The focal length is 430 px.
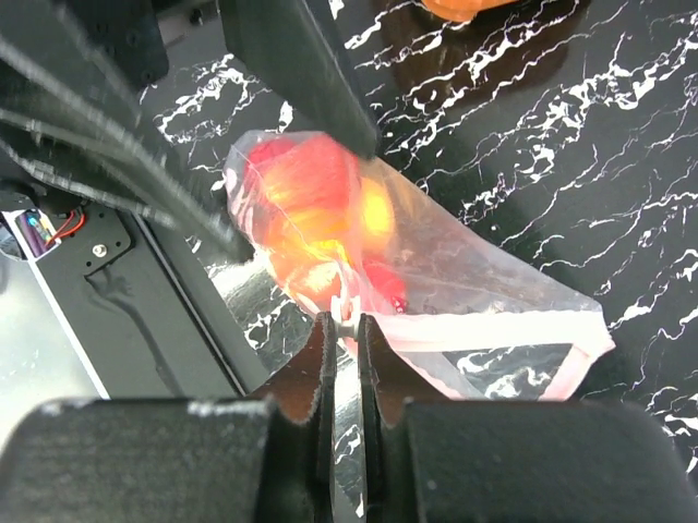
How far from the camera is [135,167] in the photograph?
10.9 centimetres

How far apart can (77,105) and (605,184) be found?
0.50 metres

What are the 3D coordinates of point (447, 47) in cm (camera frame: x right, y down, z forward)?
(10.9, -25.4, 49.2)

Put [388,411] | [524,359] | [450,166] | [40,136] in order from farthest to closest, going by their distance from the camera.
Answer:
[450,166], [524,359], [40,136], [388,411]

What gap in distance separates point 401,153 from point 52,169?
391 mm

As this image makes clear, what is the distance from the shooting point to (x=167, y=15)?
14.9 cm

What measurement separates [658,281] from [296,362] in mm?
482

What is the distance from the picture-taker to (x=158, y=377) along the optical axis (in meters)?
0.46

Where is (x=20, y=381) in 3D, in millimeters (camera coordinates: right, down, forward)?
(-374, 130, 473)

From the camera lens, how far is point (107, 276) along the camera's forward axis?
0.48m

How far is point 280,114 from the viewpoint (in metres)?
0.49

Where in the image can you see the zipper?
(469, 325)

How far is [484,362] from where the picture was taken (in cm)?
44.6

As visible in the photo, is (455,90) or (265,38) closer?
(265,38)

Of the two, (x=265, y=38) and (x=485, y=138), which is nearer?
(x=265, y=38)

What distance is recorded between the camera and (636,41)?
47.9cm

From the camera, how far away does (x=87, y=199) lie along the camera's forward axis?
1.573ft

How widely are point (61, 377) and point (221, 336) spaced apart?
186 mm
